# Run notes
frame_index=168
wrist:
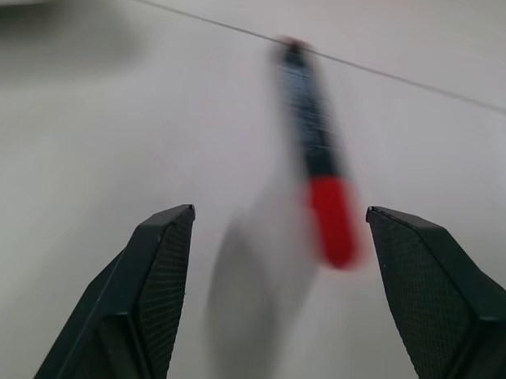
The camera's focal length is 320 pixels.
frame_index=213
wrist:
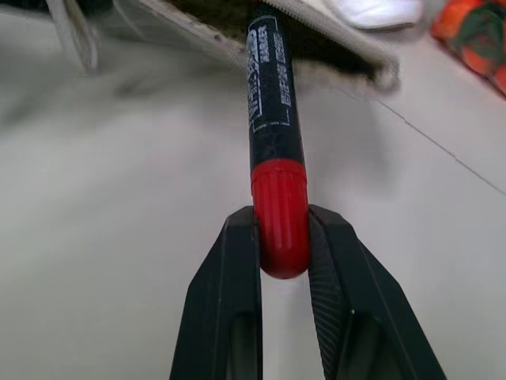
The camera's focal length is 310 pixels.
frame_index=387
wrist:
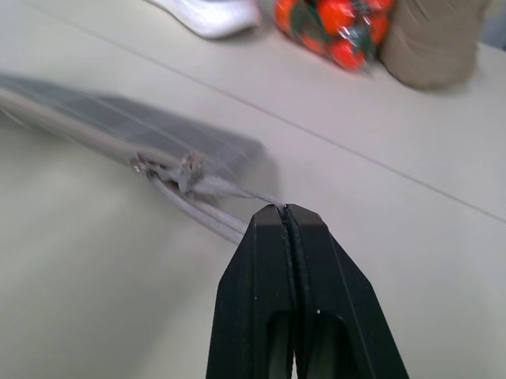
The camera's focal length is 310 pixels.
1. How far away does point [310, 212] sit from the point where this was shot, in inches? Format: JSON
{"result_in": 3.4}
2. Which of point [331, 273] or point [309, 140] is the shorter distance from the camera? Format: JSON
{"result": "point [331, 273]"}
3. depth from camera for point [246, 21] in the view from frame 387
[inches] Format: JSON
{"result_in": 14.3}
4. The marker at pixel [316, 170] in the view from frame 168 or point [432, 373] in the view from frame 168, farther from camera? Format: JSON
{"result": "marker at pixel [316, 170] in the view from frame 168"}
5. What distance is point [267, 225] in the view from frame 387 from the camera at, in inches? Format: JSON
{"result_in": 3.1}
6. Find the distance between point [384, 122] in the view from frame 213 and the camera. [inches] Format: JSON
{"result_in": 9.7}
